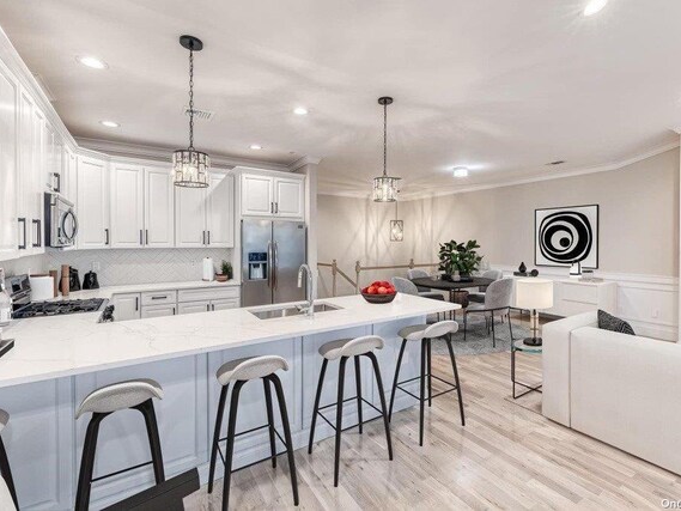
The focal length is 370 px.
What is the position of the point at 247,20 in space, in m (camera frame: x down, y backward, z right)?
(-1.35, -2.13, -0.53)

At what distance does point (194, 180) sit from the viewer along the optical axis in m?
2.61

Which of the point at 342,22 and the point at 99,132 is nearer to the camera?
the point at 342,22

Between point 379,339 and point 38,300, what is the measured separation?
307 centimetres

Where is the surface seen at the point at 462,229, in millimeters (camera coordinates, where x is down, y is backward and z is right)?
(-582, -7970, 2714)

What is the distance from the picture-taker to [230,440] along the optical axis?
1.87 m

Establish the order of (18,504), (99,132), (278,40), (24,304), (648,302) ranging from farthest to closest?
(648,302) > (99,132) > (24,304) > (278,40) > (18,504)

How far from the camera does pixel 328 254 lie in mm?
8952

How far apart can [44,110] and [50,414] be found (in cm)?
223

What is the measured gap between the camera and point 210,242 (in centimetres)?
490

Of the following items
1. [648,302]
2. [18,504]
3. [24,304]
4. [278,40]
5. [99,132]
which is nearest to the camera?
[18,504]

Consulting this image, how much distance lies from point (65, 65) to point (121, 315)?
2.48 m

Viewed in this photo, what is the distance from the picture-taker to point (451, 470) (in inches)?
87.8

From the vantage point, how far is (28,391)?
1784 millimetres

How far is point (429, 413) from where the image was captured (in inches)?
117

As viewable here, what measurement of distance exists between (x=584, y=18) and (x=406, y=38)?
1.01 metres

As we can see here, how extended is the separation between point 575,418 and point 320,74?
3.18 meters

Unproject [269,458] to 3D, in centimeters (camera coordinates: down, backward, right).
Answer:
(130, -235, -45)

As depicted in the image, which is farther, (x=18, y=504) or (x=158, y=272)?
(x=158, y=272)

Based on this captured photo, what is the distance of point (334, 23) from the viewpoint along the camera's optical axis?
7.01ft

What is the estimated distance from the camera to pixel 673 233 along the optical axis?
468 cm

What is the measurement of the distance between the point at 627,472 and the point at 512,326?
3703 mm

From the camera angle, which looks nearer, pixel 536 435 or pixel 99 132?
pixel 536 435
